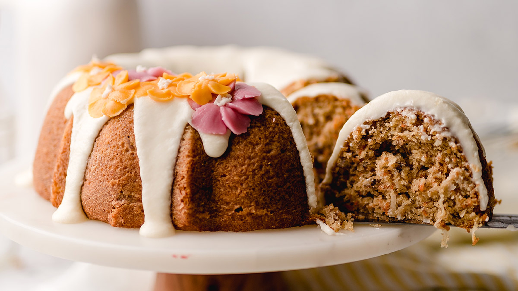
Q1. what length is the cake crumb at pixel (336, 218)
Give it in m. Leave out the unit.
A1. 0.023

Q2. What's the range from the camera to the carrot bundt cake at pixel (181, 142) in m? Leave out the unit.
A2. 0.424

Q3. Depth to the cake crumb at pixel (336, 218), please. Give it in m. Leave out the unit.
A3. 0.435

